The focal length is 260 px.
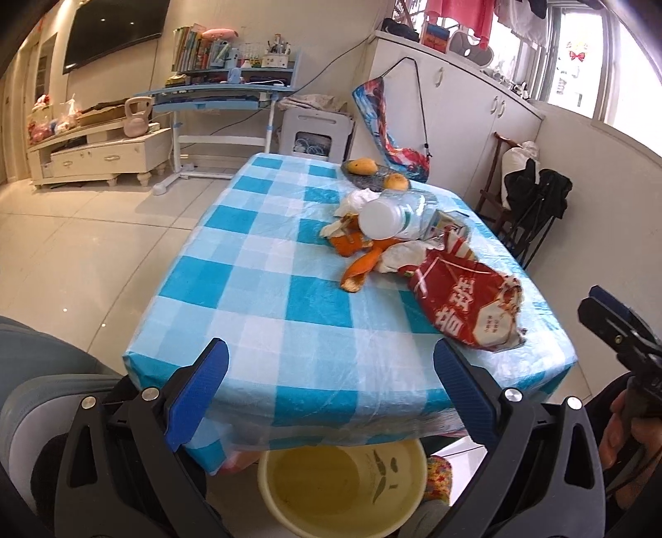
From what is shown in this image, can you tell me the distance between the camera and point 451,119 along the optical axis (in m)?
1.12

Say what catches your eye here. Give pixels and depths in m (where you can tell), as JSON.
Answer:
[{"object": "blue-checked table", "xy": [257, 298], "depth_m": 0.204}, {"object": "white TV cabinet", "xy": [99, 153]}, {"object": "yellow bucket", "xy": [344, 484], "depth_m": 0.363}, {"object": "red snack bag", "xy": [468, 298], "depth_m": 0.201}, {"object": "clear plastic bottle", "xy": [397, 215]}]

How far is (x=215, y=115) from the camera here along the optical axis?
1.26m

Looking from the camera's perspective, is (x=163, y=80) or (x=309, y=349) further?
(x=163, y=80)

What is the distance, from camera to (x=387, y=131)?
3.877ft

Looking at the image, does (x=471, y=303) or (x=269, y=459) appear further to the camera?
(x=269, y=459)

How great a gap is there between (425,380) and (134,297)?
2.795 feet

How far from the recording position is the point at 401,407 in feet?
0.51

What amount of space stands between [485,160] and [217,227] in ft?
5.28

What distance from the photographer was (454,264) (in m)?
0.22

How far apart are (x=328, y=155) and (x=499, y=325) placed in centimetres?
131.0

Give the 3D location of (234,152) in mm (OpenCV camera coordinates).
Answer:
(-610, -752, 1453)

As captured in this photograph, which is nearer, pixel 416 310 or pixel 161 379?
pixel 161 379

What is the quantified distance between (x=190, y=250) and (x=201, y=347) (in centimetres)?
11.5

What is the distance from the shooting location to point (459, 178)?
1.36m

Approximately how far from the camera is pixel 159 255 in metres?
0.82

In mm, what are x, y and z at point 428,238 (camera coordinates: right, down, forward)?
(117, -37, 285)

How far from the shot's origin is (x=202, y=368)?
8.5 centimetres
